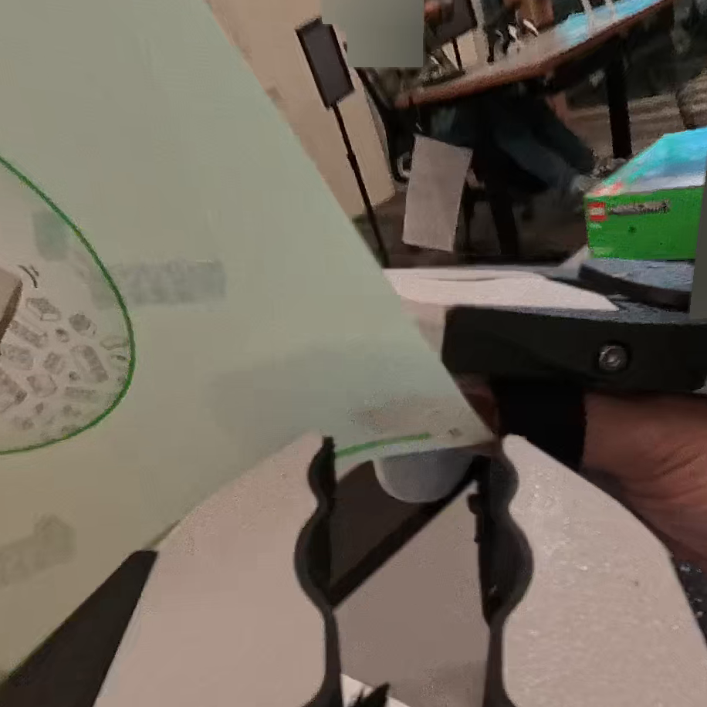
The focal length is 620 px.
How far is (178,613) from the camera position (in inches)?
3.13

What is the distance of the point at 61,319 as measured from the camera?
0.432 ft

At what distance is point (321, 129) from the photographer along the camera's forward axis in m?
4.54

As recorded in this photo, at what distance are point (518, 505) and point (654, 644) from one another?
0.03 meters

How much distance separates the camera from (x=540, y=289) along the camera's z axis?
159 millimetres

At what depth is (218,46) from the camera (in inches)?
4.40

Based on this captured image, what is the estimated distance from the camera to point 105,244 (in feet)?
0.40

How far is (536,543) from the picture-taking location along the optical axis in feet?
0.29

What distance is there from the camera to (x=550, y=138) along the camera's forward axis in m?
3.05

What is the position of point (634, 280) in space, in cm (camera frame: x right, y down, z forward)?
(7.4, -1.7, 16.4)

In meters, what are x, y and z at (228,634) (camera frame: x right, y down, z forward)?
(-0.016, 0.036, 0.075)

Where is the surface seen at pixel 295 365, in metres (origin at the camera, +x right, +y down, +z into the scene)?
(-0.011, 0.004, 0.131)

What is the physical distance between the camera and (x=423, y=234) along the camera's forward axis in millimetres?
3075
